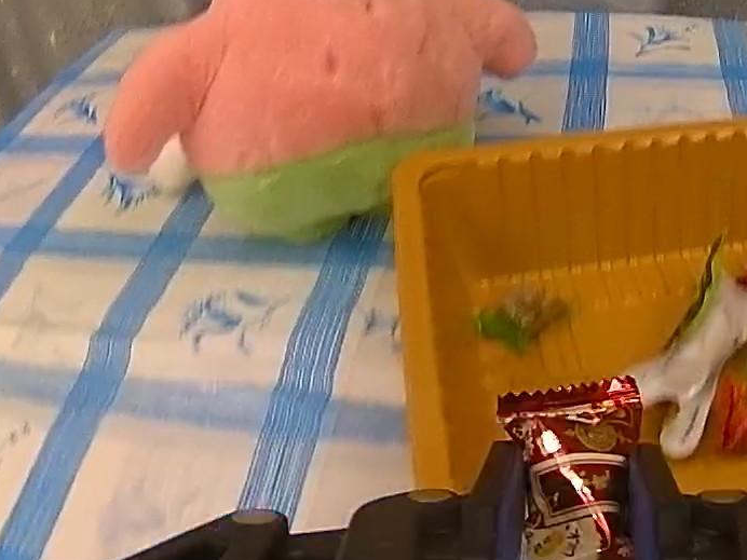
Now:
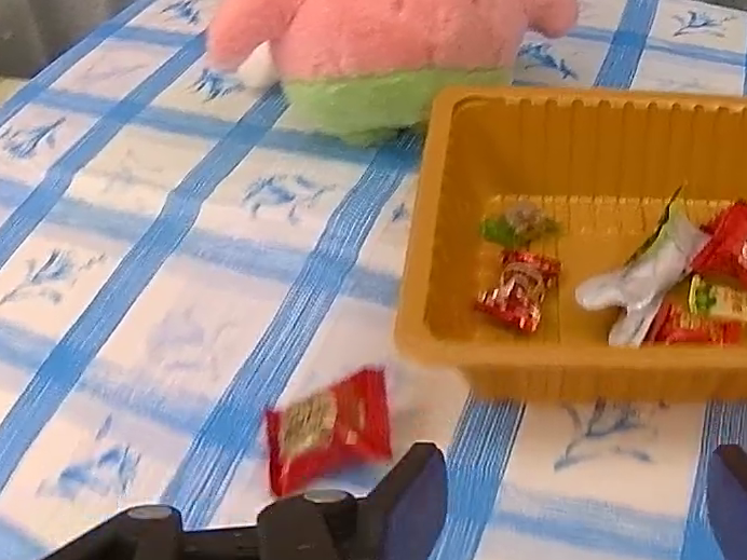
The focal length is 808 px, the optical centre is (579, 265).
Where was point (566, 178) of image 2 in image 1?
[564, 245]
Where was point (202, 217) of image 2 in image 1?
[135, 361]
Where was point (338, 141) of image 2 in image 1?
[280, 242]
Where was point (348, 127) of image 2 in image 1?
[290, 224]
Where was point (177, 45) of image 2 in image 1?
[77, 151]
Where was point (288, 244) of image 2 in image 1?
[244, 381]
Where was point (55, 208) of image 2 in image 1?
out of view
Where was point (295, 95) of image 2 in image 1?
[220, 193]
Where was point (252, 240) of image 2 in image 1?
[199, 381]
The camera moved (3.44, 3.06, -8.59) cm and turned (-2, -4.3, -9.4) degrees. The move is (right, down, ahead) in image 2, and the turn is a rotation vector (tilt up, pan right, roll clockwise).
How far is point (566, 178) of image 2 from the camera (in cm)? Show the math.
Match in image 1: (564, 245)
Lens distortion: small
Without the rotation = (564, 245) rotated by (2, 4.3, 9.4) degrees = (630, 220)
Disparity in x = 630 - 566 = 64 px
Pixels from centre = 630 - 579 = 51 px
Depth = (focal length * move right - pixels from centre * move ahead) / disparity = (808 * 3.44 - 51 * (-8.59)) / 64 = (2779.52 - (-438.09)) / 64 = 3217.61 / 64 = 50.3 cm
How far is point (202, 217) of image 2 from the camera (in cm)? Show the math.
Match in image 1: (135, 361)
Lens distortion: too large to triangulate
Estimated depth ≈ 47.2 cm
